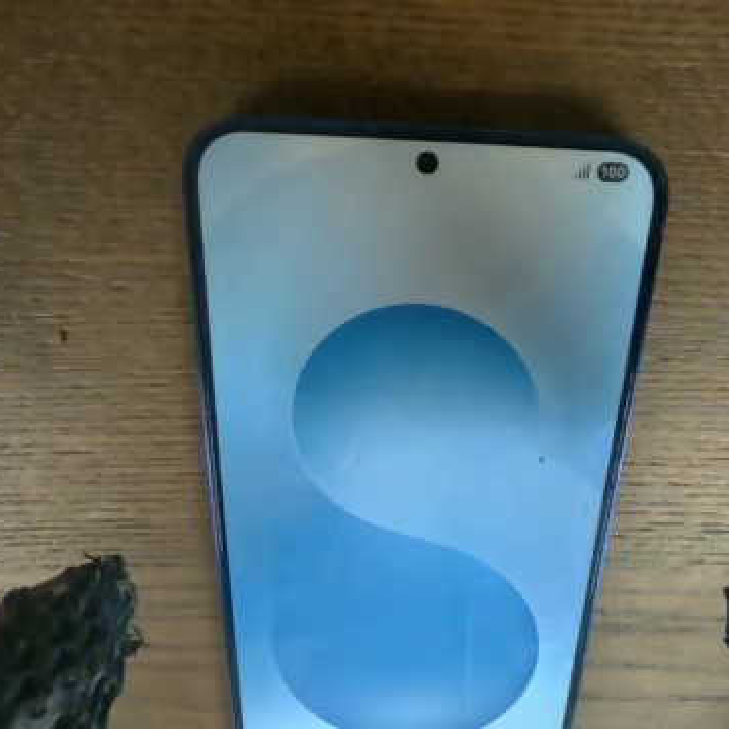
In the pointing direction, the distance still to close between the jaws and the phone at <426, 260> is 3 centimeters.
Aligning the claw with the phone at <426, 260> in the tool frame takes 0 centimeters left and 4 centimeters up.
